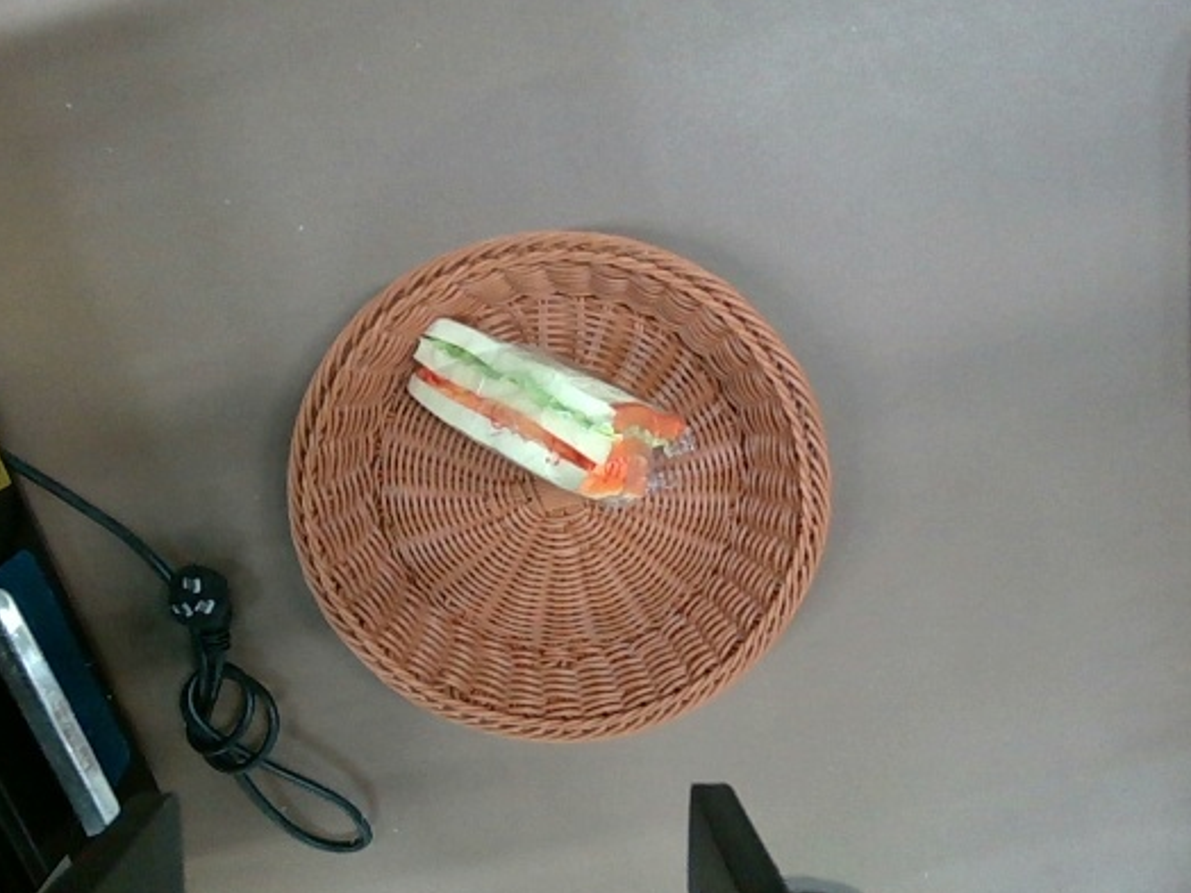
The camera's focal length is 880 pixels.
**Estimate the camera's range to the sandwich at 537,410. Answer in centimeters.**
43.4 centimeters

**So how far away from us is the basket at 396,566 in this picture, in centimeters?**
51.5 centimeters

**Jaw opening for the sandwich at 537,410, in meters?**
0.054 meters

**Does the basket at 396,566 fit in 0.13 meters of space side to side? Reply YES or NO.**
NO

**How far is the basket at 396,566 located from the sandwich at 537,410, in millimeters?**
146 millimeters

